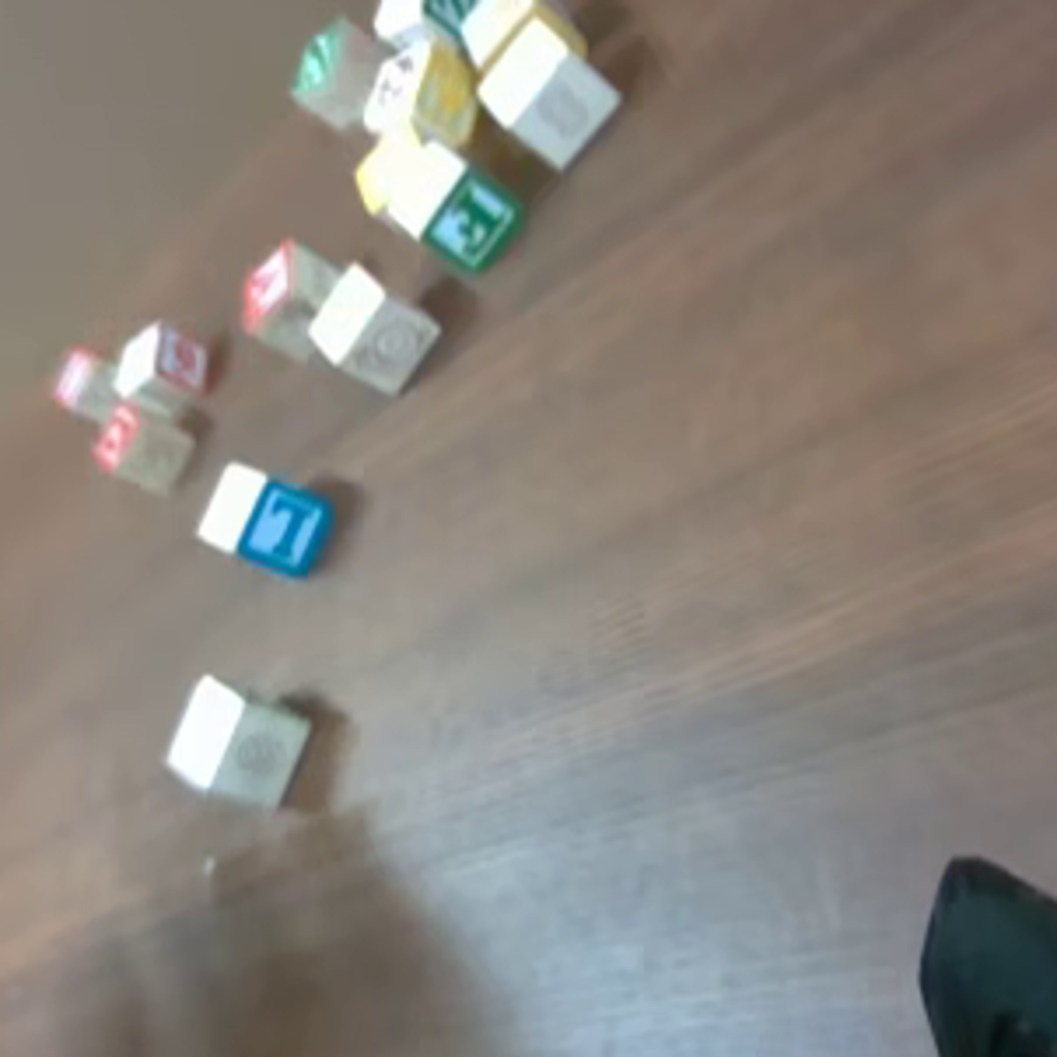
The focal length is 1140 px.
### How wide does the hand have to open to take the pale wooden cube @ (x=376, y=334)?
(A) 20 millimeters
(B) 28 millimeters
(C) 39 millimeters
(C)

